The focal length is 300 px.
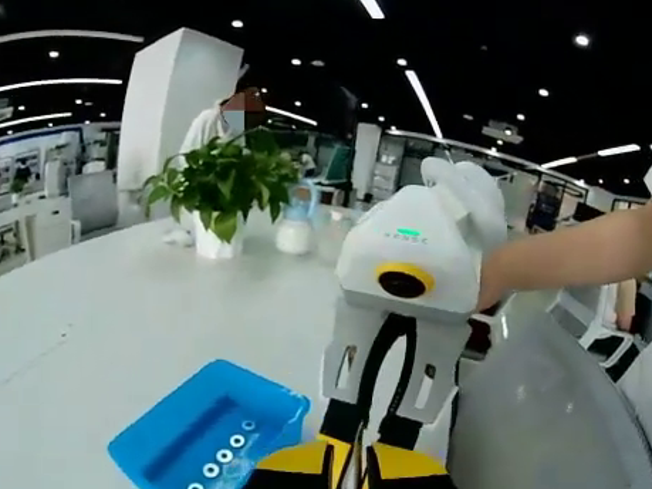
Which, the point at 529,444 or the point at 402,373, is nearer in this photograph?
the point at 402,373

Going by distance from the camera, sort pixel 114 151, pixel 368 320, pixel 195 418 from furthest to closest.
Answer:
pixel 114 151 → pixel 195 418 → pixel 368 320

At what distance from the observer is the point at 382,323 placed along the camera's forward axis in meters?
0.170

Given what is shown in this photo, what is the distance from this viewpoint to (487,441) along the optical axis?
0.780ft

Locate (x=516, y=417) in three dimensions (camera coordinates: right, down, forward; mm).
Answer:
(204, 178, 233)

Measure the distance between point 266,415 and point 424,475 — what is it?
262 millimetres

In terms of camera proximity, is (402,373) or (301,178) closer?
(402,373)

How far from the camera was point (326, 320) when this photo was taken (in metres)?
0.510

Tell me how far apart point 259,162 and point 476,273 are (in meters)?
0.635

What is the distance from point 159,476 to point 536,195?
223.86 inches

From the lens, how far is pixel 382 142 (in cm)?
559.8

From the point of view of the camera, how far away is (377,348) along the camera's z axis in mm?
165

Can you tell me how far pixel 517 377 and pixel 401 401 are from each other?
0.231 m

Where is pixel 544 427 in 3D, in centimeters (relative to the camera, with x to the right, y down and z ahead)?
(21.6, 17.1, 19.4)

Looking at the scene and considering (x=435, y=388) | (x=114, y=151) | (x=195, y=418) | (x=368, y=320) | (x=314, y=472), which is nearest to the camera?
(x=314, y=472)

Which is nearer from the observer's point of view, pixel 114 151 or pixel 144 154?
pixel 144 154

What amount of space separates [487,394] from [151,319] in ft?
1.728

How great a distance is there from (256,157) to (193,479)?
65.3cm

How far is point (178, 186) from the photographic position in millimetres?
639

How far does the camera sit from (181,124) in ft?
8.374

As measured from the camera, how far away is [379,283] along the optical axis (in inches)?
5.40

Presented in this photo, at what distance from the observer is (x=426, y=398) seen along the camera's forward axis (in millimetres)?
140

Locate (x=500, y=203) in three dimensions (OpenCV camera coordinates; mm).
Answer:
(86, -23, 131)
